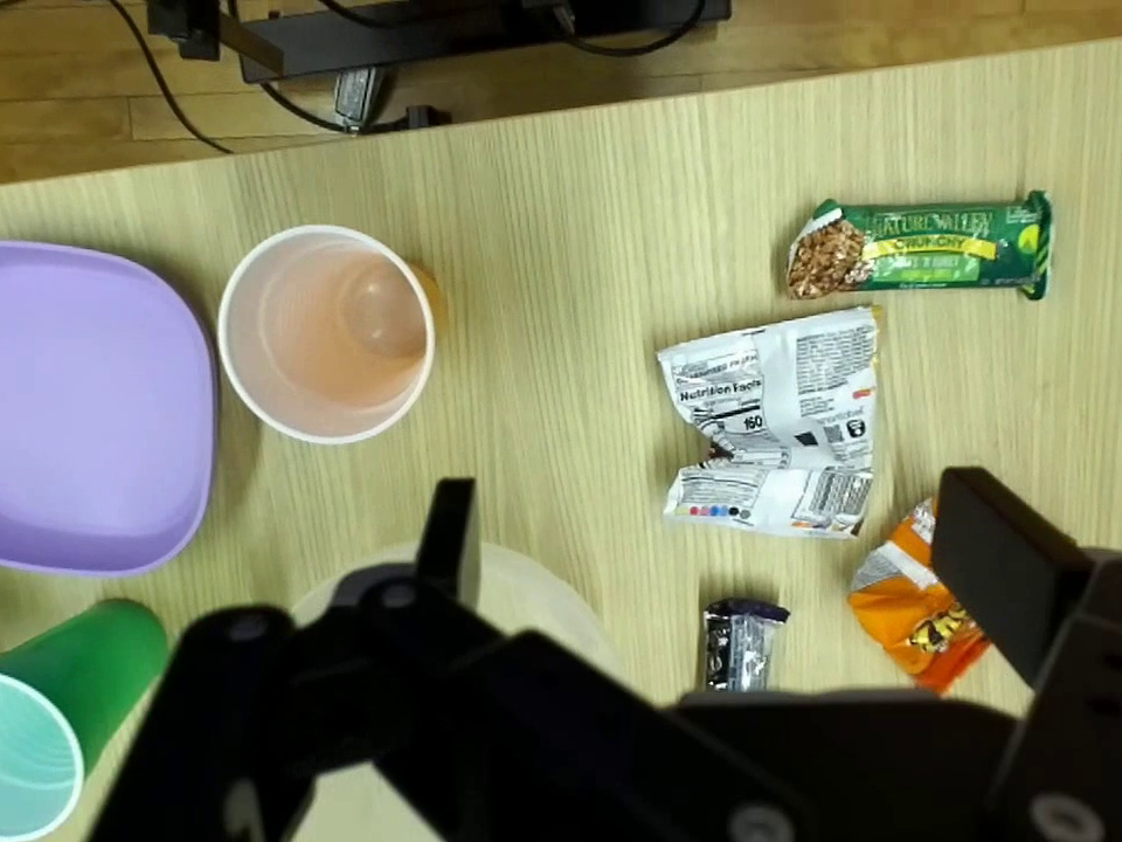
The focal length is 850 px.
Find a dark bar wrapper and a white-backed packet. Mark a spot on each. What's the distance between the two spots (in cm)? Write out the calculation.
Dark bar wrapper: at (745, 643), depth ≈ 48.1 cm
White-backed packet: at (774, 427), depth ≈ 44.8 cm
Gap across the image ≈ 12.3 cm
Depth gap = 48.1 - 44.8 = 3.3 cm
Straight-line distance = √(gap across the image² + depth gap²) = √(12.3² + 3.3²) = 12.7 cm
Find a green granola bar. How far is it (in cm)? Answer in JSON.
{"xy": [926, 248], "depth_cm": 42.6}
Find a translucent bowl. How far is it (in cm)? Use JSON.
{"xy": [541, 598], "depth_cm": 46.5}
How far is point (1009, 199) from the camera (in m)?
0.44
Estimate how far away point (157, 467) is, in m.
0.50
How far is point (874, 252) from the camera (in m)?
0.43
